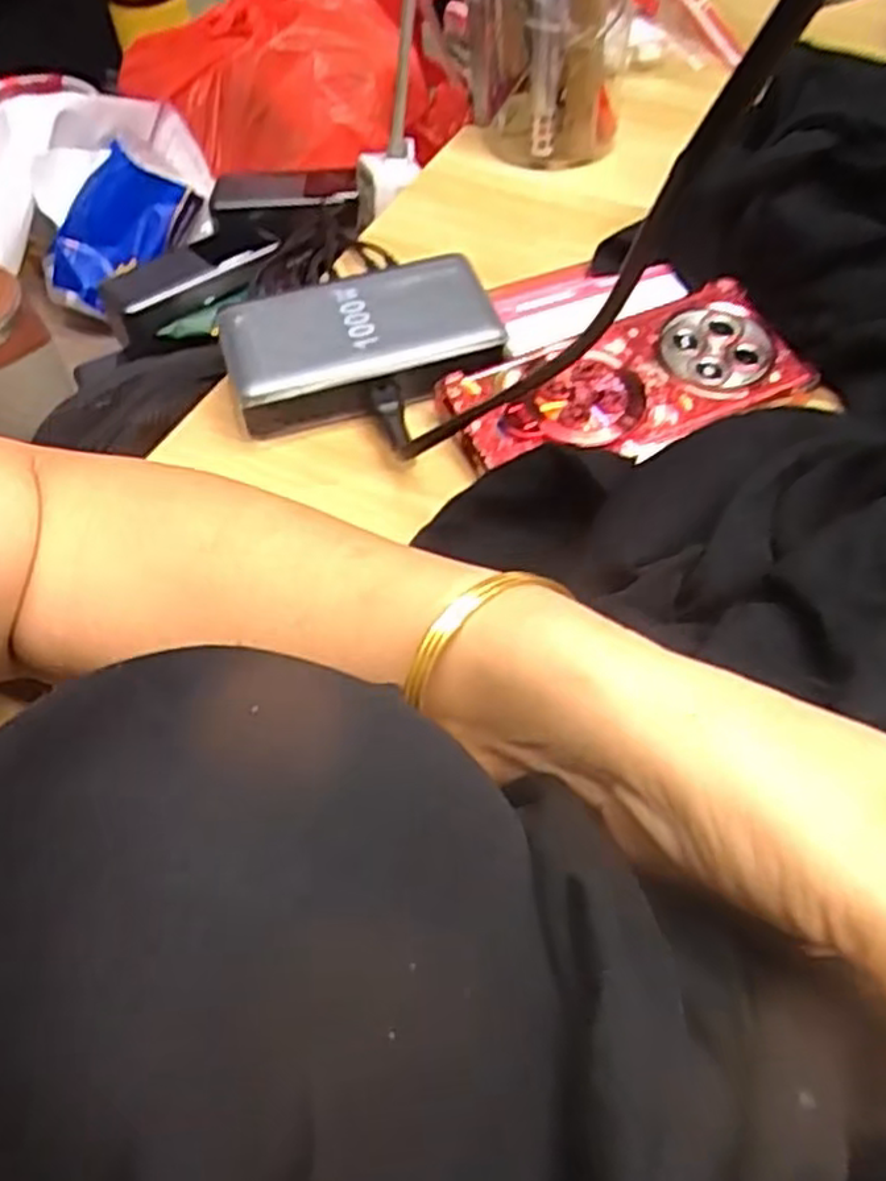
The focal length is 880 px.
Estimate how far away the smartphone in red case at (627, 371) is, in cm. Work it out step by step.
Edge pixels: (463, 448), (777, 337)
True span ≈ 15.4 cm
Span in the image = √((777 − 463)² + (448 − 337)²) = 333 px
Depth = focal length × true span / span in the image = 880 × 15.4 / 333 = 40.7 cm
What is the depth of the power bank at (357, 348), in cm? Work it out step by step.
Edge pixels: (227, 376), (496, 311)
True span ≈ 13.4 cm
Span in the image = √((496 − 227)² + (376 − 311)²) = 277 px
Depth = focal length × true span / span in the image = 880 × 13.4 / 277 = 42.6 cm
